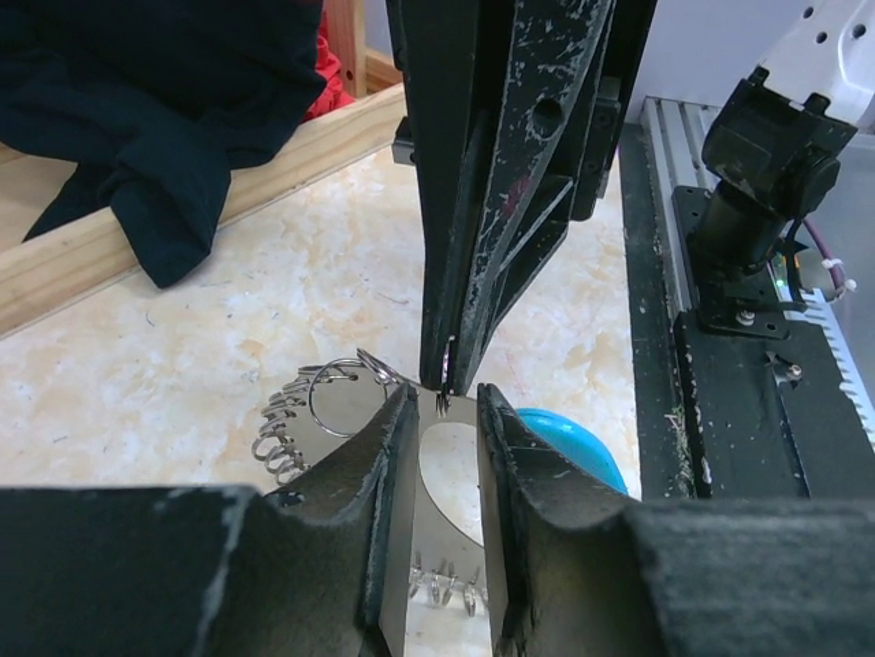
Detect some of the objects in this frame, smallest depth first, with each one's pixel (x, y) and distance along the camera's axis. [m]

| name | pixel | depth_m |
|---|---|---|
| wooden frame | [38, 277] | 0.371 |
| black cloth | [155, 103] | 0.415 |
| red cloth | [328, 65] | 0.564 |
| wooden frame | [365, 70] | 0.618 |

